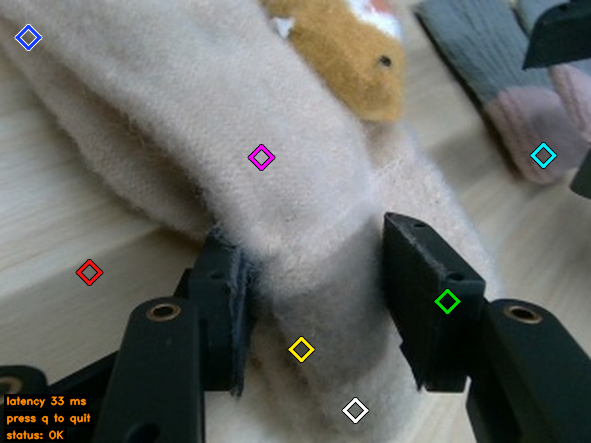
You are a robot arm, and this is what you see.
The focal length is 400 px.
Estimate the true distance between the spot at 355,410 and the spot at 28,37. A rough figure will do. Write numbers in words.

Ten centimetres.

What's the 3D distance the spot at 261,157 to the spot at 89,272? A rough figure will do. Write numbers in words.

Five centimetres.

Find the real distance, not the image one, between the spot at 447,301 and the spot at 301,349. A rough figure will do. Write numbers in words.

Three centimetres.

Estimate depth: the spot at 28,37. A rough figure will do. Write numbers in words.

Eight centimetres.

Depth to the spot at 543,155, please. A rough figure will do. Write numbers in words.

Twenty centimetres.

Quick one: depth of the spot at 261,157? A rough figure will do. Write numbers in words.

Seven centimetres.

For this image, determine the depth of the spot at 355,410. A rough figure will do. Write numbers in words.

Eight centimetres.

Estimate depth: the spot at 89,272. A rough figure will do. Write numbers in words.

Nine centimetres.

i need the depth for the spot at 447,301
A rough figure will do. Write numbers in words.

Seven centimetres.

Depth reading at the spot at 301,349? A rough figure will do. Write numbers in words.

Eight centimetres.

